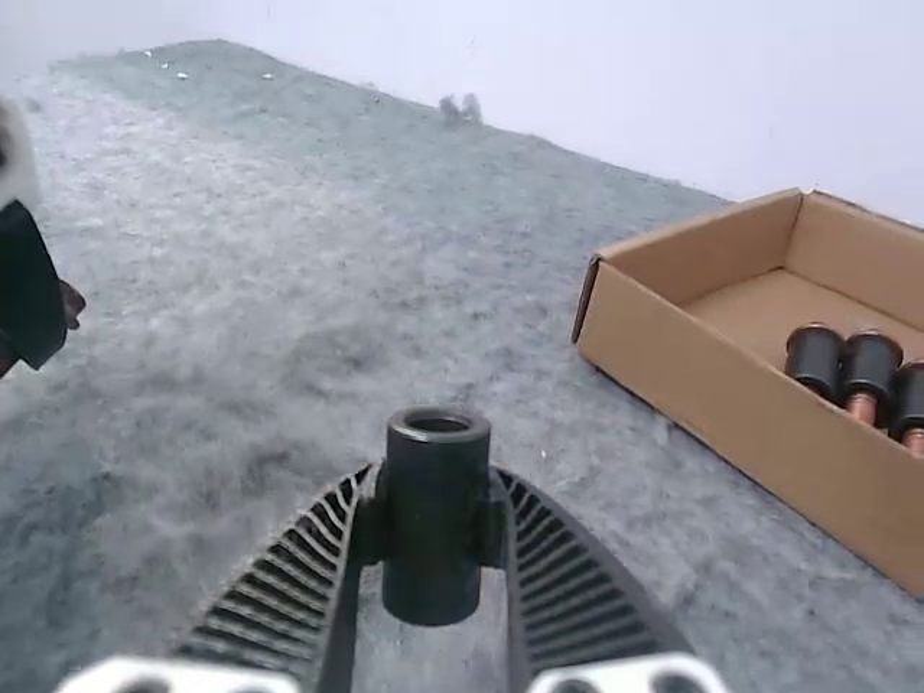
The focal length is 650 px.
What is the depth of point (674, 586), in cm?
17.5
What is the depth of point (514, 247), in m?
0.326
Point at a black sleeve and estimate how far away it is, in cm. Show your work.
Location: (435, 527)
Edges: (437, 407), (437, 625)
Apparent size = 625 - 407 = 218 px
Physical size: about 4.0 cm
Depth = focal length * physical size / apparent size = 650 * 4.0 / 218 = 11.9 cm
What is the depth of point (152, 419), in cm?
21.0
